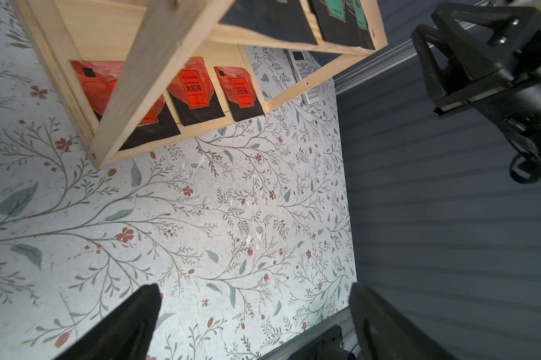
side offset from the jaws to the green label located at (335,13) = right: 7 cm
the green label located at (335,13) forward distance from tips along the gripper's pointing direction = 14 cm
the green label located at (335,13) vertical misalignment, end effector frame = up: 13 cm
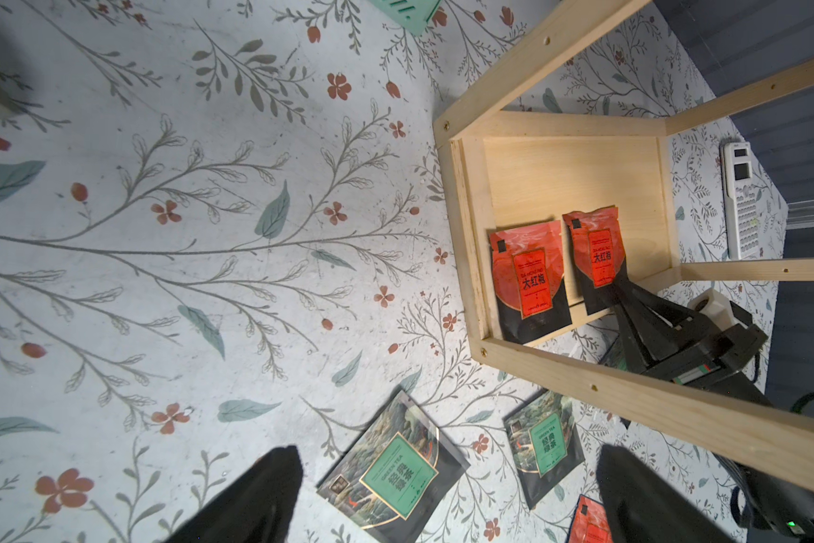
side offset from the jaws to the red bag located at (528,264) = right: 7 cm
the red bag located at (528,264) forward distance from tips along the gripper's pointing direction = 18 cm
